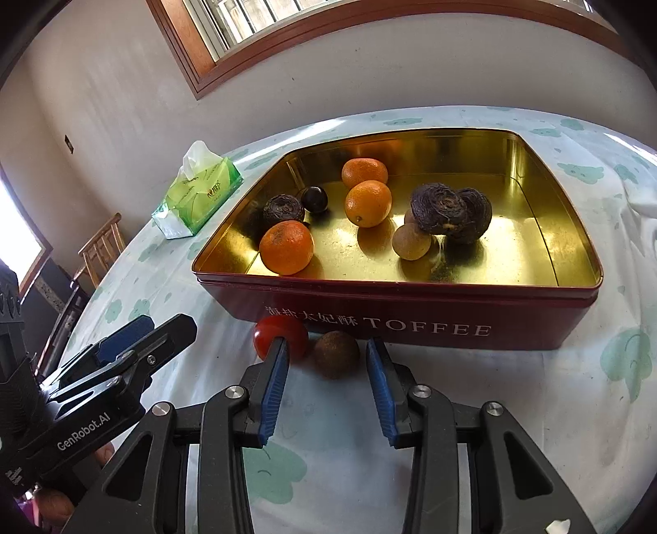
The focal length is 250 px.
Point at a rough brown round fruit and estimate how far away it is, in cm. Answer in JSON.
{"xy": [336, 353], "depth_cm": 11.7}
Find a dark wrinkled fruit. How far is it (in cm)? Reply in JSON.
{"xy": [281, 208], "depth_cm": 21.5}
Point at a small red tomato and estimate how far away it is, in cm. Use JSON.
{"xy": [272, 327], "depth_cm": 13.0}
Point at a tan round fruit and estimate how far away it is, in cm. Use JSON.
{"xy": [411, 243], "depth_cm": 15.0}
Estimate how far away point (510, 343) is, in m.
0.096
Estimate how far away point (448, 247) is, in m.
0.159
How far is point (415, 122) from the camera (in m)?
0.331
